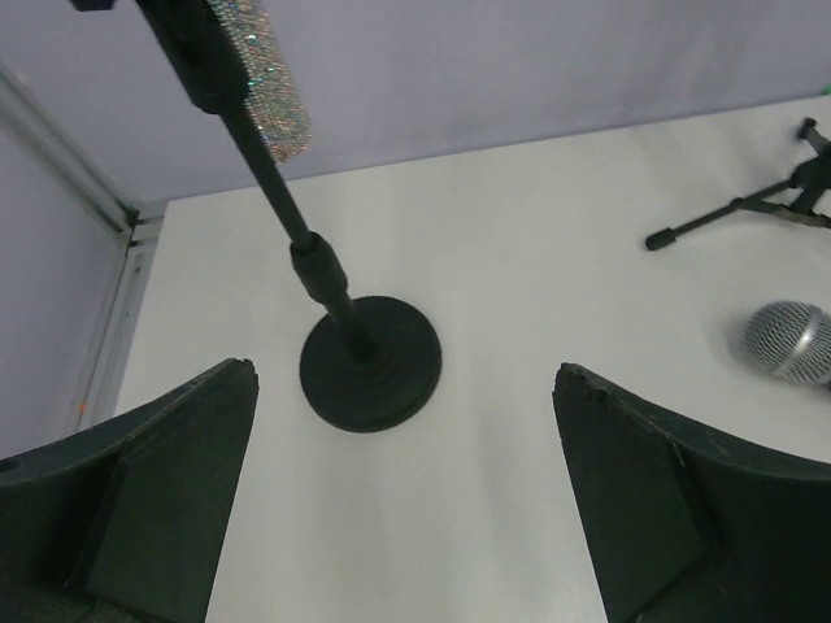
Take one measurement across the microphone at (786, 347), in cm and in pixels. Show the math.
Physical span: about 4.8 cm
Endpoints: (786, 301), (786, 378)
Apparent span = 378 - 301 = 77 px
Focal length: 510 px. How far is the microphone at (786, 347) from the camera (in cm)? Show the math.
Depth = focal length * physical span / apparent span = 510 * 4.8 / 77 = 31.8 cm
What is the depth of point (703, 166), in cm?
44.2
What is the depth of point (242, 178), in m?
0.527
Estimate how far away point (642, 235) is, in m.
0.416
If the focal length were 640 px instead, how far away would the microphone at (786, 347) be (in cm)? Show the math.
Depth = focal length * physical span / apparent span = 640 * 4.8 / 77 = 39.9 cm
